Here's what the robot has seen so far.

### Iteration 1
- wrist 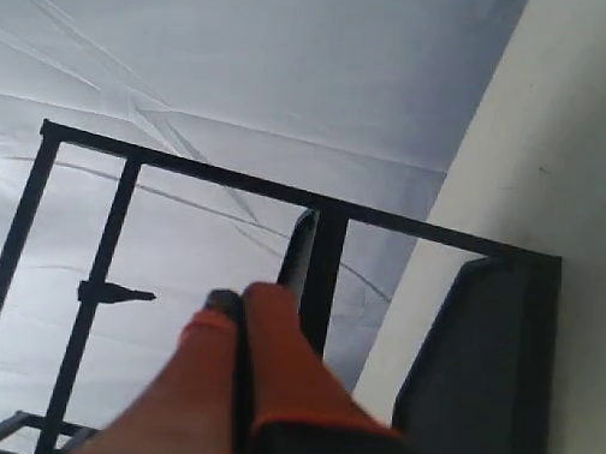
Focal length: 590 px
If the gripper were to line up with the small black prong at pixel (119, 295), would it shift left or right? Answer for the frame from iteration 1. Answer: left

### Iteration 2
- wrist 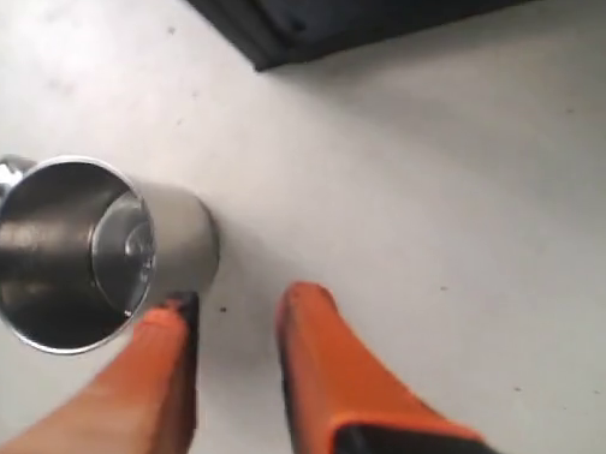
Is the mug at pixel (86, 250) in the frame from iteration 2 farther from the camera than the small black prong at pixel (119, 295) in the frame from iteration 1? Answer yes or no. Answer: no
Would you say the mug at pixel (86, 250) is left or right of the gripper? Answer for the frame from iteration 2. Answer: left
